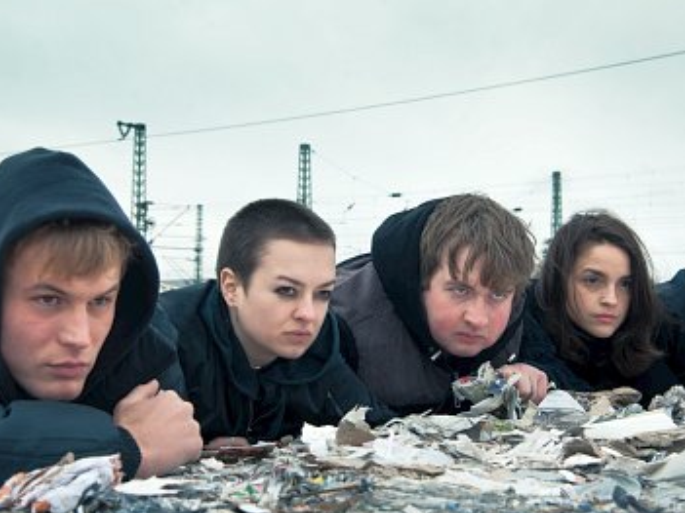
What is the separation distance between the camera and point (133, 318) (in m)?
3.16

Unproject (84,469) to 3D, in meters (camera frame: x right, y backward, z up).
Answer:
(-0.69, -2.33, -0.57)

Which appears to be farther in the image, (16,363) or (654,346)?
(654,346)

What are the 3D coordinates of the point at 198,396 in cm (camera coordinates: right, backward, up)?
(-66, -397, -64)

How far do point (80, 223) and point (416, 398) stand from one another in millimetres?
2555

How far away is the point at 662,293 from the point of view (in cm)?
629

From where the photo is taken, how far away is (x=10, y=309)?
278cm

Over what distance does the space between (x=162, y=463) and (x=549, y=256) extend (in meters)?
3.48

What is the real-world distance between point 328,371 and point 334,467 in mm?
1561

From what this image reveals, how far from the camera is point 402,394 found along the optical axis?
15.9 ft

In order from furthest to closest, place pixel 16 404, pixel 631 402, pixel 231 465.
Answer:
pixel 631 402
pixel 231 465
pixel 16 404

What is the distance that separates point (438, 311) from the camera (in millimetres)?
4717

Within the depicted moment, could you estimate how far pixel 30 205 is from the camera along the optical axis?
2738mm

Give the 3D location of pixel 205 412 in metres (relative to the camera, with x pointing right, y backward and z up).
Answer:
(-0.63, -3.98, -0.72)

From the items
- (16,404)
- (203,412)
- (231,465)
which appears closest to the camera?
(16,404)

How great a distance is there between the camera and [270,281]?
13.6 ft

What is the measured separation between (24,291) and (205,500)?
0.95m

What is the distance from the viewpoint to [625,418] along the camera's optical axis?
382cm

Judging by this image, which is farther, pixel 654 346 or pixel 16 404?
pixel 654 346

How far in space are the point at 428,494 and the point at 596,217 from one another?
3.61 meters

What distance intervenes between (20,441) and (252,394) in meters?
1.70

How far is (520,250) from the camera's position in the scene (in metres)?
4.69
